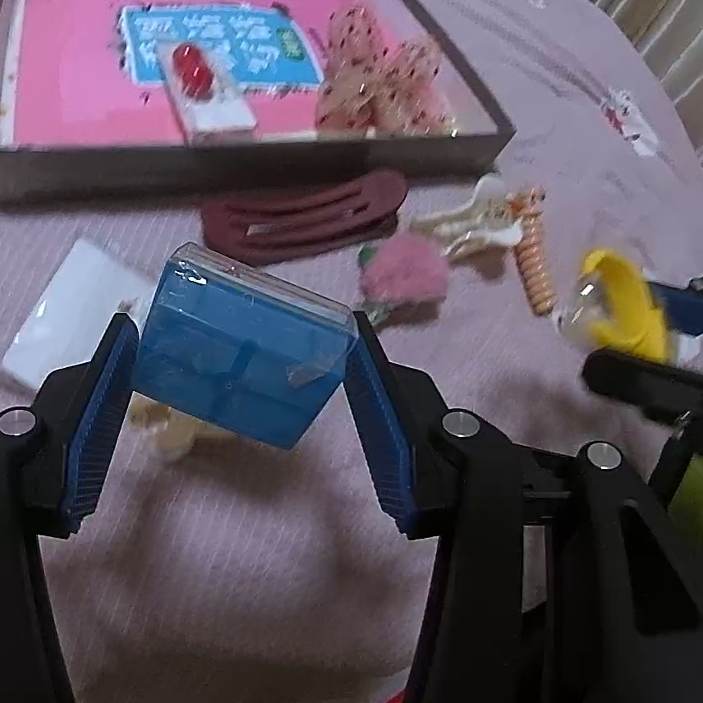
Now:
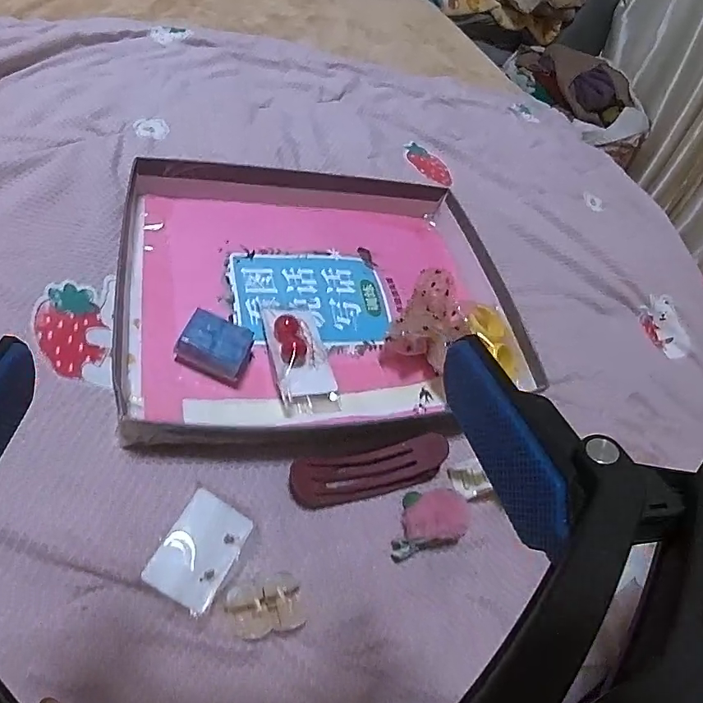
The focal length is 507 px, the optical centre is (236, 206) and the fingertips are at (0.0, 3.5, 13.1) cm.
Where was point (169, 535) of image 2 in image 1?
[39, 303]
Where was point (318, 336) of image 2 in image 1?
[228, 74]
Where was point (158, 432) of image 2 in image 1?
[28, 171]
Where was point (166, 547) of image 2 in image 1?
[34, 318]
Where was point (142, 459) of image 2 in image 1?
[13, 219]
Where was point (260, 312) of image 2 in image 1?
[157, 53]
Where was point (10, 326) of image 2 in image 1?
out of view
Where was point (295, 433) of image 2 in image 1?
[202, 161]
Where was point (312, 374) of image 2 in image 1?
[222, 108]
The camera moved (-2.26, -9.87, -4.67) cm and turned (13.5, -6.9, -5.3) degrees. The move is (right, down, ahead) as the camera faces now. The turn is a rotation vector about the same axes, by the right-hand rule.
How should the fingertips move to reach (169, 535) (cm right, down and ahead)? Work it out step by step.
In image 1: (39, 303)
Lens distortion: too large to triangulate
Depth ≈ 22.0 cm
Right of the camera ≈ -3.5 cm
Down from the camera ≈ 17.0 cm
Offset = (right, down, depth) - fingertips = (-3.5, 17.0, 22.0) - (0.0, 3.5, 13.1) = (-3.5, 13.5, 8.9) cm
Between the fingers? no
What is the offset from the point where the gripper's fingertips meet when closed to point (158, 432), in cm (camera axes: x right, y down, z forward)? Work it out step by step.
In image 1: (28, 171)
Lens distortion: too large to triangulate
Depth ≈ 25.5 cm
Right of the camera ≈ -4.2 cm
Down from the camera ≈ 12.3 cm
Offset = (right, down, depth) - fingertips = (-4.2, 12.3, 25.5) - (0.0, 3.5, 13.1) = (-4.2, 8.8, 12.4) cm
Between the fingers? no
